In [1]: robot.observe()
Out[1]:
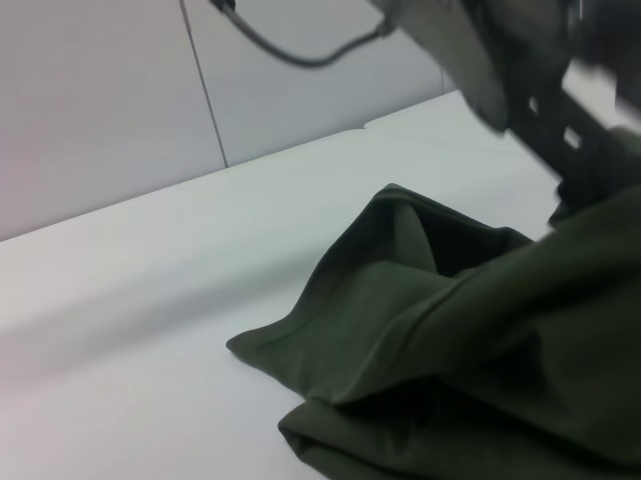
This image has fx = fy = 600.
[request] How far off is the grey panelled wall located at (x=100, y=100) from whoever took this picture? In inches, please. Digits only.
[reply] 29.3
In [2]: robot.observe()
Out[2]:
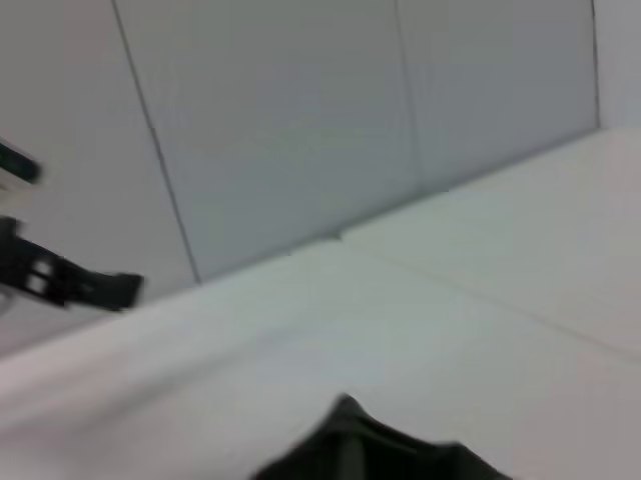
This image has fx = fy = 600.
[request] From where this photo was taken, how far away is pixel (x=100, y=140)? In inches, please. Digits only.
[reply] 28.9
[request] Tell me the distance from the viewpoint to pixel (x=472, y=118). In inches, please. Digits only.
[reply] 39.1
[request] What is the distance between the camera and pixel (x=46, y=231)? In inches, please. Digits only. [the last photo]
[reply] 28.6
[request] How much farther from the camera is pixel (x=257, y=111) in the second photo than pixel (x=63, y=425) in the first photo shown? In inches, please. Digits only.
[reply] 17.7
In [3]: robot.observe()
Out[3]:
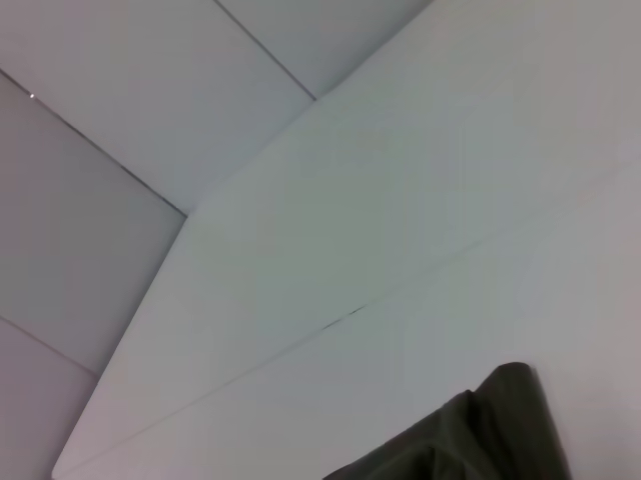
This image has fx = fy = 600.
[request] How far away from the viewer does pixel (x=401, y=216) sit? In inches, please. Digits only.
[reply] 20.4
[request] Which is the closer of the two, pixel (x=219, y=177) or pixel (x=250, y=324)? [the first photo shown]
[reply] pixel (x=250, y=324)
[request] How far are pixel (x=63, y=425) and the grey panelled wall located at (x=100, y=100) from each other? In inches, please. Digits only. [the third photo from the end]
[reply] 19.1
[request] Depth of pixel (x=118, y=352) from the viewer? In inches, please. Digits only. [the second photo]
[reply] 29.1
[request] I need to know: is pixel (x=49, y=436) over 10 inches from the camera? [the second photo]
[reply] Yes
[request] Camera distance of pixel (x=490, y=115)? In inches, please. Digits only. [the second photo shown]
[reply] 39.7
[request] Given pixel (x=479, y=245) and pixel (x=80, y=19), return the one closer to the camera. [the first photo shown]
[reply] pixel (x=479, y=245)
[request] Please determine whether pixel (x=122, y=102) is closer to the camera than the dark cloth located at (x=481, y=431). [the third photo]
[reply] No
